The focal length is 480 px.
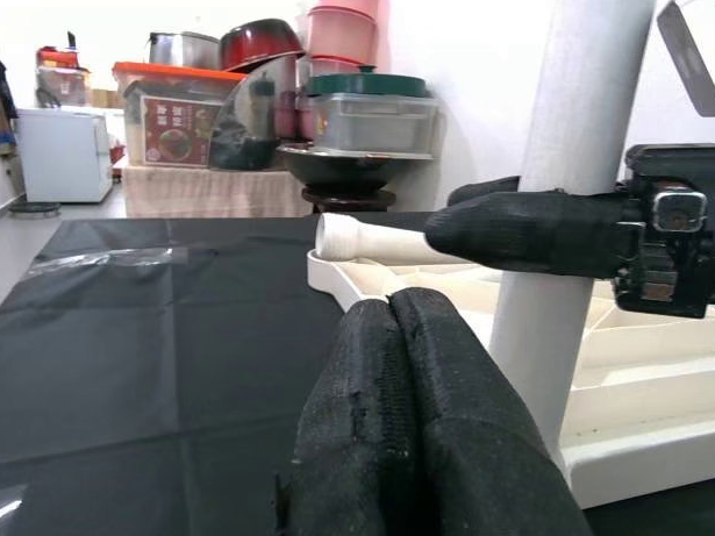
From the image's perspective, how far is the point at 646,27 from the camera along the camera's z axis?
0.15 metres

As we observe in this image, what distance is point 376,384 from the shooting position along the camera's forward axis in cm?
6.5

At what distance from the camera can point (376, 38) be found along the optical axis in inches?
53.56

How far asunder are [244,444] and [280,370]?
0.08 meters

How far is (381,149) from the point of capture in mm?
1092

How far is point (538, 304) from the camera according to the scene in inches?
7.00

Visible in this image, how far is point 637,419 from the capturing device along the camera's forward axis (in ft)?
0.87

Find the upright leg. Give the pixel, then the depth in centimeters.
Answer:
(576, 105), 15.2 centimeters

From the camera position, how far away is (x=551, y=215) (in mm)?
155

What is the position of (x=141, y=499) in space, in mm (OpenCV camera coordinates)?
(-107, 115, 235)

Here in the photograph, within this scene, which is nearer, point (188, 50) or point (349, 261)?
point (349, 261)

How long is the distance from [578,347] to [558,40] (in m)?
0.12

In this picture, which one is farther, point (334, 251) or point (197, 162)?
point (197, 162)

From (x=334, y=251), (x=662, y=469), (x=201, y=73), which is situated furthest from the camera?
(x=201, y=73)

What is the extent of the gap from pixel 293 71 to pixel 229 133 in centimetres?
28.0

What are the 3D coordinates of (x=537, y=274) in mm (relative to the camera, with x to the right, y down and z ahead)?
(67, 2, 173)

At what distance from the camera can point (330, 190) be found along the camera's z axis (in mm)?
1113

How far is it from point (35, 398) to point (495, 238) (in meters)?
0.31
